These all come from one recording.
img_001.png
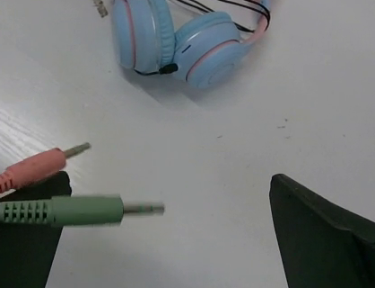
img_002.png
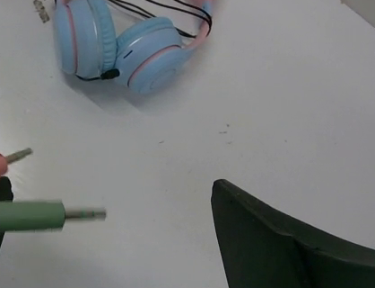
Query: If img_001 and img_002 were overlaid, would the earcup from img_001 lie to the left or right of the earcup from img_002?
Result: right
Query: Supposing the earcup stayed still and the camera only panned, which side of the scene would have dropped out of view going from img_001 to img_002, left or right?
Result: left
